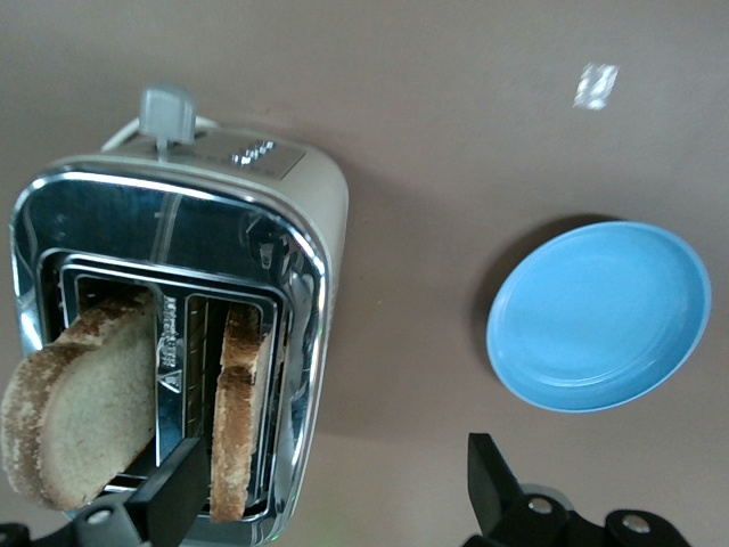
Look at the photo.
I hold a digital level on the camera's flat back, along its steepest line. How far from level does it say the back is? 24°.
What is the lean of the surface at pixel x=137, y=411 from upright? 13°.
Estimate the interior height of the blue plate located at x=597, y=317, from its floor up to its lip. 17 mm.
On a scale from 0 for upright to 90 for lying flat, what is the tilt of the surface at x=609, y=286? 87°.
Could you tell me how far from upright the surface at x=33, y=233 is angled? 83°.
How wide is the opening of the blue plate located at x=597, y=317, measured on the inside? 189 mm.
